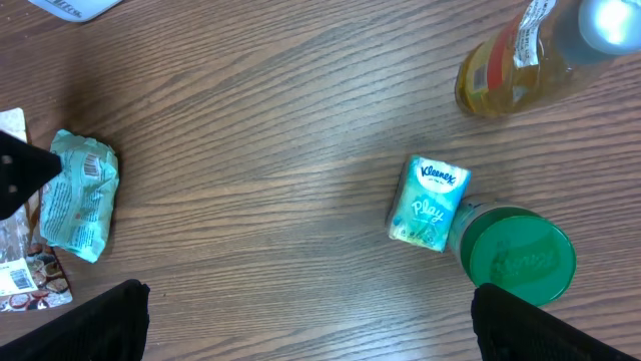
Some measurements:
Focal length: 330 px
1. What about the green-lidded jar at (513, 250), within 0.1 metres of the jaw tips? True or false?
false
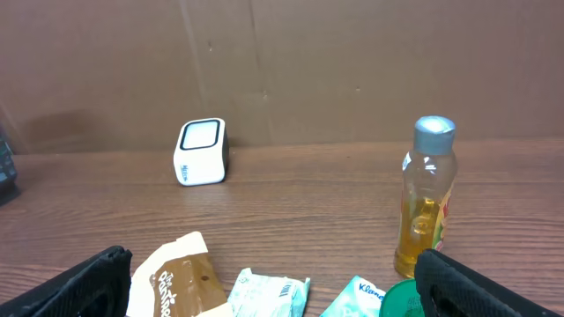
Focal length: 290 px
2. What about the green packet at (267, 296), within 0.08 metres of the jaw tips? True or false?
false
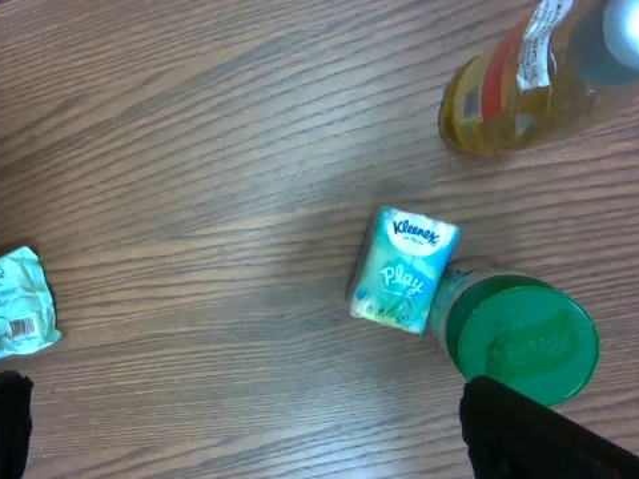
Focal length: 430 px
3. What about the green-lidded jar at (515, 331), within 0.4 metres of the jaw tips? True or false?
true
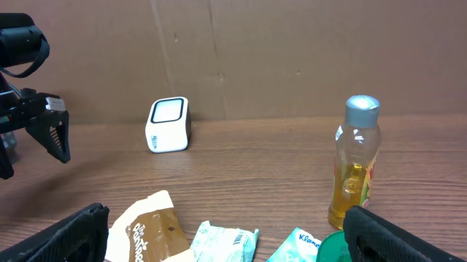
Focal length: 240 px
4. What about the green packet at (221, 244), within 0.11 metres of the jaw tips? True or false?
false
